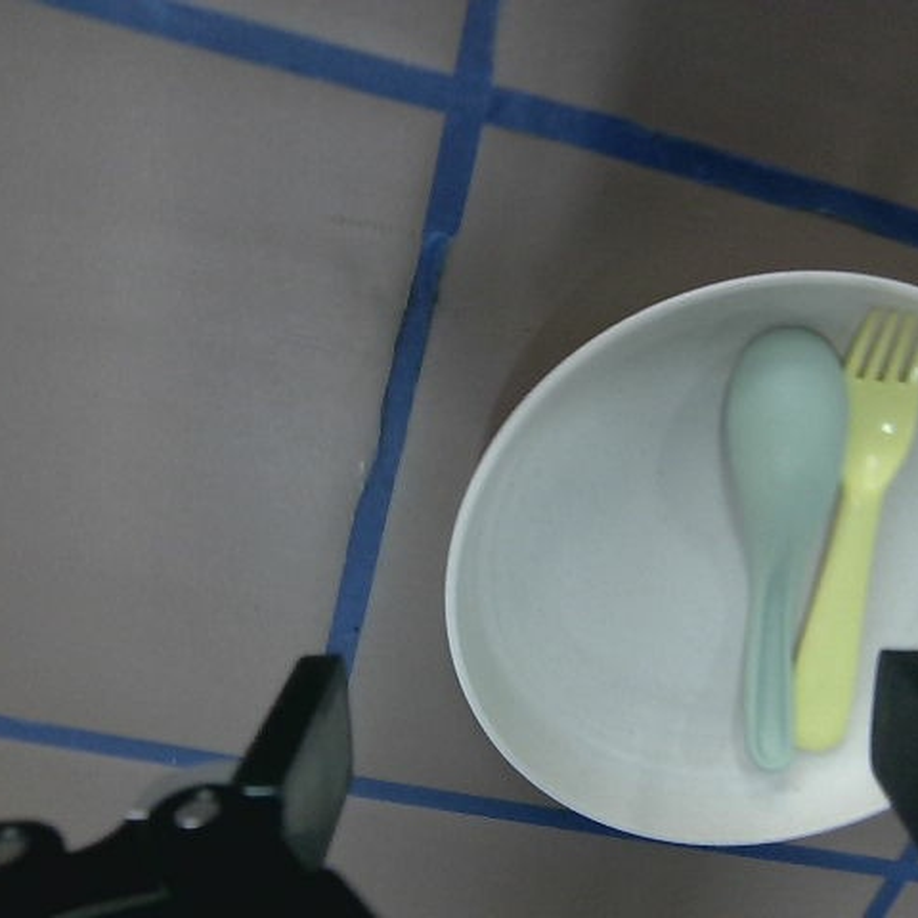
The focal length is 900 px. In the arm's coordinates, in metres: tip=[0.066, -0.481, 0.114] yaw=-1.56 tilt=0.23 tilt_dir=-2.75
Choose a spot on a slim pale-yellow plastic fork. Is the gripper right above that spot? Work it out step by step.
Slim pale-yellow plastic fork: at (888, 354)
Where the gripper would land: (557, 426)
Offset right in the image ≈ 0.094 m
Offset up in the image ≈ 0.020 m
Image right, in the arm's axes = (cos(yaw), sin(yaw)) = (cos(-1.56), sin(-1.56)) = (0.011, -1.000)
Image up, in the arm's axes = (-sin(yaw), cos(yaw)) = (1.000, 0.011)
Move = offset right · image right + offset up · image up = 0.094 · (0.011, -1.000) + 0.020 · (1.000, 0.011) = (0.021, -0.094) m
New position = tip + move = (0.066, -0.481) + (0.021, -0.094) = (0.087, -0.575) m
Distance to move = √(0.021² + (-0.094)²) = 0.096 m
Lined up (within 0.02 m)? 0.096 ≥ 0.02, so no
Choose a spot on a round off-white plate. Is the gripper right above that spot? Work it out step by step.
Round off-white plate: at (595, 584)
Where the gripper would land: (557, 426)
Offset right in the image ≈ 0.011 m
Offset up in the image ≈ -0.056 m
Image right, in the arm's axes = (cos(yaw), sin(yaw)) = (cos(-1.56), sin(-1.56)) = (0.011, -1.000)
Image up, in the arm's axes = (-sin(yaw), cos(yaw)) = (1.000, 0.011)
Move = offset right · image right + offset up · image up = 0.011 · (0.011, -1.000) + (-0.056) · (1.000, 0.011) = (-0.056, -0.012) m
New position = tip + move = (0.066, -0.481) + (-0.056, -0.012) = (0.010, -0.493) m
Distance to move = √((-0.056)² + (-0.012)²) = 0.057 m
Lined up (within 0.02 m)? 0.057 ≥ 0.02, so no
